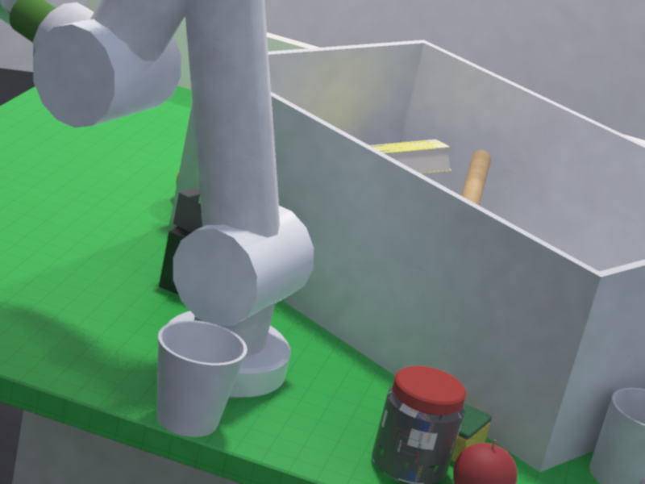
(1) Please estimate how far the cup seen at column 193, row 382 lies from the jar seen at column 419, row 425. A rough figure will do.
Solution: 0.2 metres
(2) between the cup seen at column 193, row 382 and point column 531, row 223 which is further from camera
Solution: Point column 531, row 223
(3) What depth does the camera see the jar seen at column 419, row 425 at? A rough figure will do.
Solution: 1.4 metres
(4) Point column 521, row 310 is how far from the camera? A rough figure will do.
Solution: 1.5 metres
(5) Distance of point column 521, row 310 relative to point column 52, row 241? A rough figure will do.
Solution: 0.6 metres
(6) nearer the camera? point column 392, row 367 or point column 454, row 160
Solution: Point column 392, row 367
